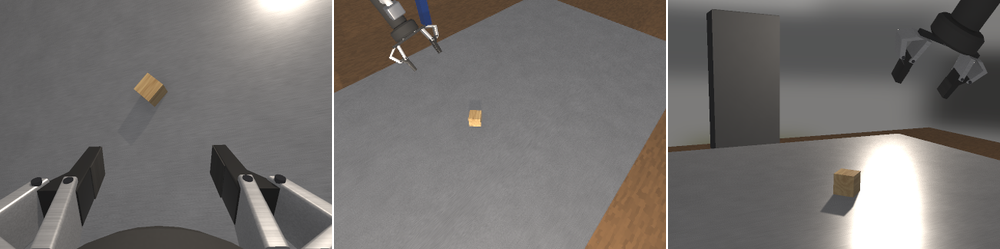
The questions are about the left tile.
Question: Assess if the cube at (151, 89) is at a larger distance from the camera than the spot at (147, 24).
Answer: no

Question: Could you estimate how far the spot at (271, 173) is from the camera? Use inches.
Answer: 11.3 inches

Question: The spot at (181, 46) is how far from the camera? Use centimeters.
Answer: 34.8 centimeters

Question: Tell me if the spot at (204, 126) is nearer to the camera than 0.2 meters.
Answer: no

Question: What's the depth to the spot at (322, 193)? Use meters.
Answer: 0.270 meters

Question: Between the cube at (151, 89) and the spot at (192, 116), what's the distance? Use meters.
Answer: 0.083 meters

